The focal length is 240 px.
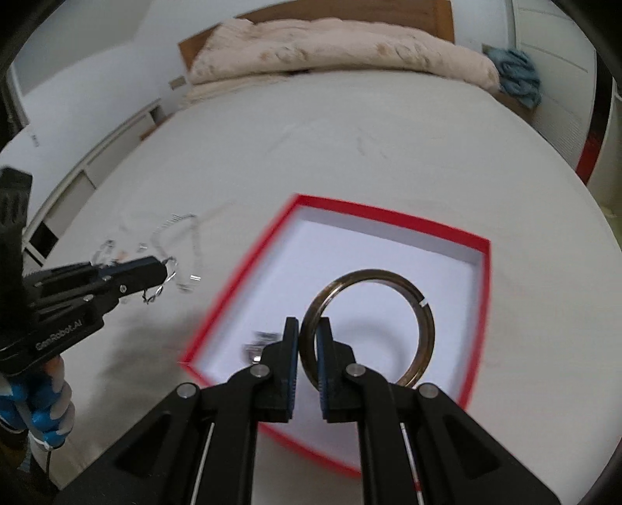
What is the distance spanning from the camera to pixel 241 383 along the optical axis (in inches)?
2.69

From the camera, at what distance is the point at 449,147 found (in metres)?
0.337

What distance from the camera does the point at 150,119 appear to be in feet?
4.667

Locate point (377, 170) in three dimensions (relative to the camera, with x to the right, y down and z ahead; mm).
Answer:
(100, -131, 318)

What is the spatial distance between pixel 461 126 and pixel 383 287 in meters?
0.464

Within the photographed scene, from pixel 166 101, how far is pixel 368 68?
1.723m

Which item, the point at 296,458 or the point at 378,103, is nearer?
the point at 296,458

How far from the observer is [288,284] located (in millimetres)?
228

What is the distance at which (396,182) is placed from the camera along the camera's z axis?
0.296m

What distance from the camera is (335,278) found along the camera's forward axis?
0.222 m

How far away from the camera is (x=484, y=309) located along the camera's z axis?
0.140 metres

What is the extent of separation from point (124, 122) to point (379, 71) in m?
1.762

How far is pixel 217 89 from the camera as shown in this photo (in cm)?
101.2

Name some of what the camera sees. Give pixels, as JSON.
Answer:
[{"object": "thin bronze-coloured metal bangle", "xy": [422, 311]}]

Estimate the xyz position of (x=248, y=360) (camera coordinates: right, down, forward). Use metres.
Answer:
(-0.051, 0.086, 0.190)

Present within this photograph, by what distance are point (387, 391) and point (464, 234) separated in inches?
6.92

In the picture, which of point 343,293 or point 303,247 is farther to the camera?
point 303,247

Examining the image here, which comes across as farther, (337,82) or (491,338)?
(337,82)
